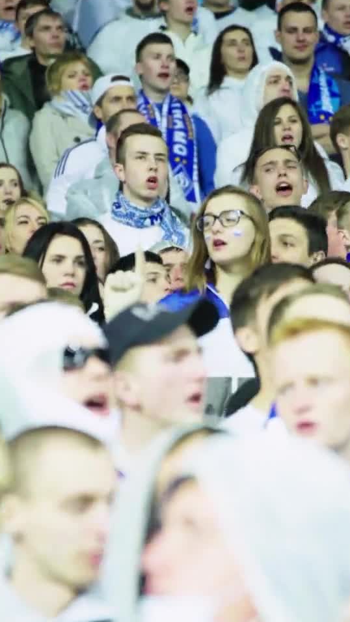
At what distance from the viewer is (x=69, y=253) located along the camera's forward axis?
14.4 metres

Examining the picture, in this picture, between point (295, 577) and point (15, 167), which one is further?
point (15, 167)

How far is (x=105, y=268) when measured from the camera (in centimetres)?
1577

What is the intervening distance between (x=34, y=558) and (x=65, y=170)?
11.5 metres

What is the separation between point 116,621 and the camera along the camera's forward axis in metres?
7.48

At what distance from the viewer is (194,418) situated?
9532 millimetres

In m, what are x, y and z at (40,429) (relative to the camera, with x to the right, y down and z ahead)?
(-0.27, 0.24, 7.97)

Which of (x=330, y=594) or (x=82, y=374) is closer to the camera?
(x=330, y=594)

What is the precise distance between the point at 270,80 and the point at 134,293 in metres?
7.28

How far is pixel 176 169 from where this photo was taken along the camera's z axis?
19.7 metres

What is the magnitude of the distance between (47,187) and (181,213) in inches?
71.9

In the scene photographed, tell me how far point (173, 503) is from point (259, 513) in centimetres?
39

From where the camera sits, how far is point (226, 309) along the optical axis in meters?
13.8

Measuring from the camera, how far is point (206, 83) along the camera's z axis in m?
22.5

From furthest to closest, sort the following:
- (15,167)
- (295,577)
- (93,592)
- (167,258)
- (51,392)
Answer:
(15,167) > (167,258) > (51,392) > (93,592) > (295,577)

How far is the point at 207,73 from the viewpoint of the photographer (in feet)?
73.8

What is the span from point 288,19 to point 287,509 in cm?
1503

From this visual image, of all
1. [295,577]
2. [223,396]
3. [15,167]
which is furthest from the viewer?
[15,167]

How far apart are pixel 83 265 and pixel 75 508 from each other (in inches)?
262

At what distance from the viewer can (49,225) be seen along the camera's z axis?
14686 millimetres

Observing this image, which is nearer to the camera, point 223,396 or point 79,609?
point 79,609

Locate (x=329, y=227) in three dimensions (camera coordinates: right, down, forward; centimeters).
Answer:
(63, -34, 1614)

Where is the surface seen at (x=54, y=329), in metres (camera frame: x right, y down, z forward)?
(-0.30, 0.05, 9.89)
